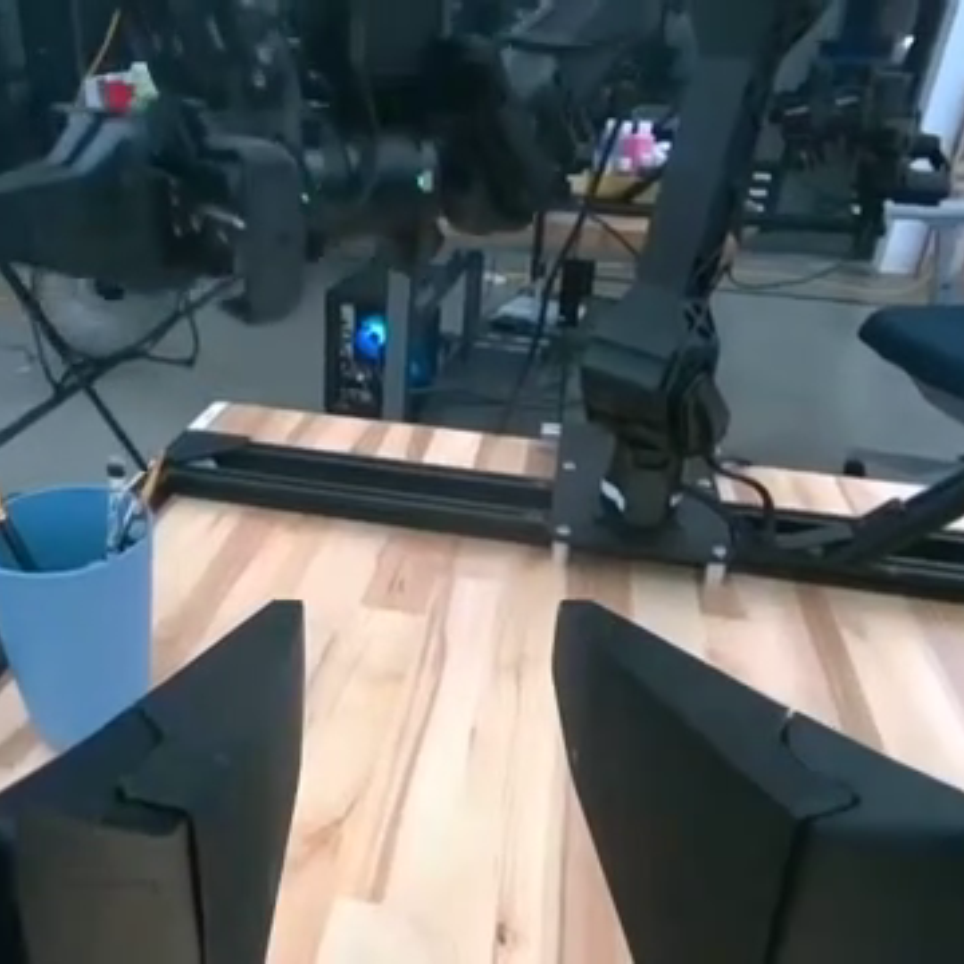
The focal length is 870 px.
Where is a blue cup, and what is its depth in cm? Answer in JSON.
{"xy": [73, 606], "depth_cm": 39.1}
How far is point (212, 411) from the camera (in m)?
0.848
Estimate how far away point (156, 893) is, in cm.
5.0
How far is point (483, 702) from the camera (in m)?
0.490
